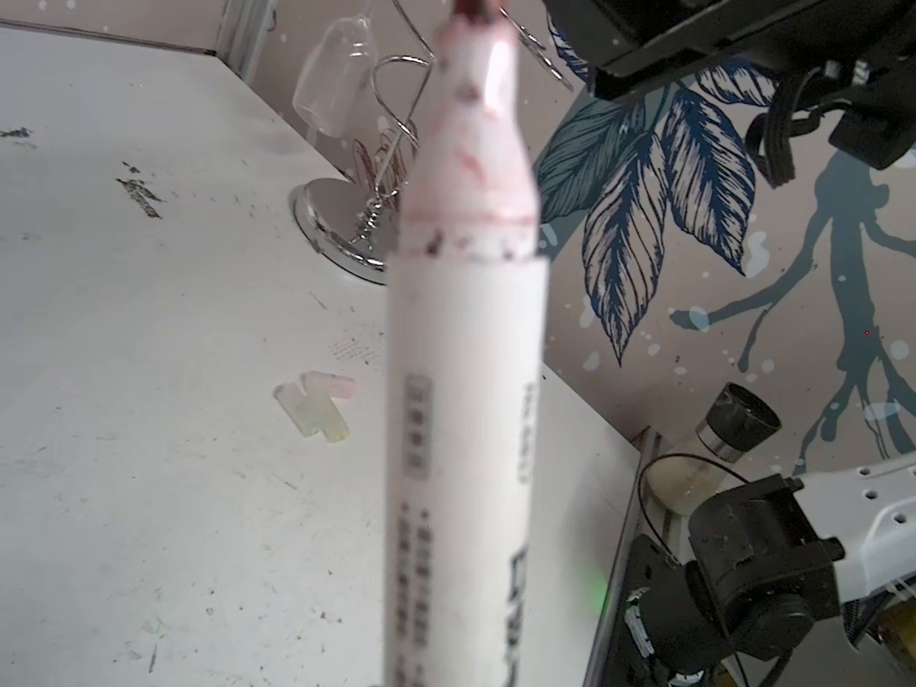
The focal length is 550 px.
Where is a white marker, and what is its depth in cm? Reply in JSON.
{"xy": [464, 269], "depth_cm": 4.6}
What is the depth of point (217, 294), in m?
0.424
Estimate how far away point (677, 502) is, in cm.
57.5
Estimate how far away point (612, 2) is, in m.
0.138
